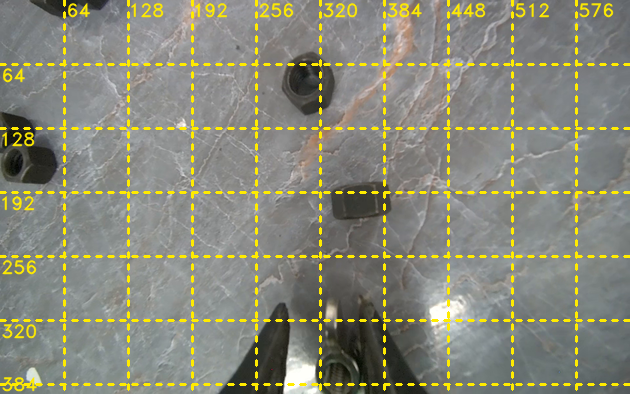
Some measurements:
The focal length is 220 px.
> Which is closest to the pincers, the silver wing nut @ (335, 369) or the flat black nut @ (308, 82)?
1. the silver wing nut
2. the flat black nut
1
